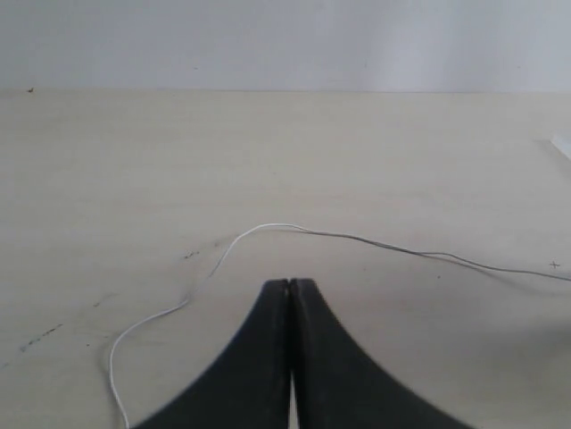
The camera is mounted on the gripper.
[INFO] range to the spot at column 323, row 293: 34.5cm
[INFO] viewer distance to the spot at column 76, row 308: 32.0cm
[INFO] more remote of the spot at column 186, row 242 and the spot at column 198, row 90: the spot at column 198, row 90
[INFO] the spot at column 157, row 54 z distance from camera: 61.5cm
